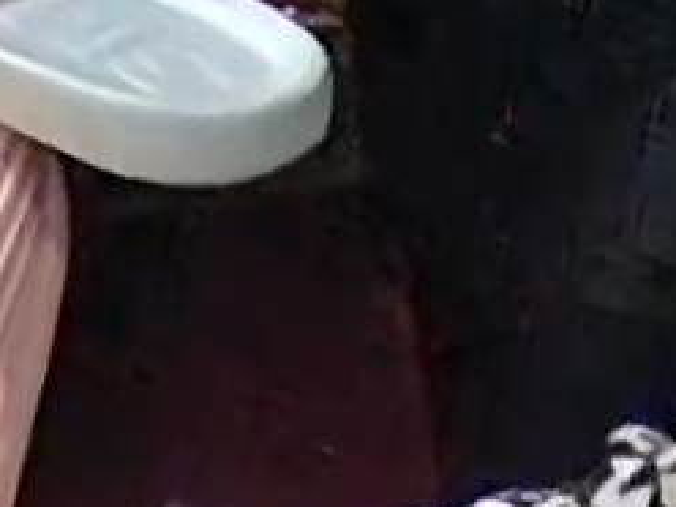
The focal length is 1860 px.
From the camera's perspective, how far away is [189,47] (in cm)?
53.6

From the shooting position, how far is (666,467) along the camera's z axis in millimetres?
322

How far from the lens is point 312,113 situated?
1.686 ft

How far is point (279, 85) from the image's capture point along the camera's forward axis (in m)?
0.506

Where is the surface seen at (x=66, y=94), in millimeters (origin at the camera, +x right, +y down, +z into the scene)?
(-72, -43, 501)

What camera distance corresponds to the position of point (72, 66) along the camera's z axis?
0.517 metres

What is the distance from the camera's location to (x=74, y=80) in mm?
506

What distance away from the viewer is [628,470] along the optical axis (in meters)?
0.325

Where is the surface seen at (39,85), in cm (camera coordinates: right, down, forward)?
(-8.0, -4.5, 50.3)

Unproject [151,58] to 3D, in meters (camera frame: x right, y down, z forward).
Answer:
(-0.053, -0.055, 0.528)

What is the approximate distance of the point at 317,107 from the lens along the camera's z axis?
1.701ft

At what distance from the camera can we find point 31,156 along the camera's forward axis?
1.740 feet
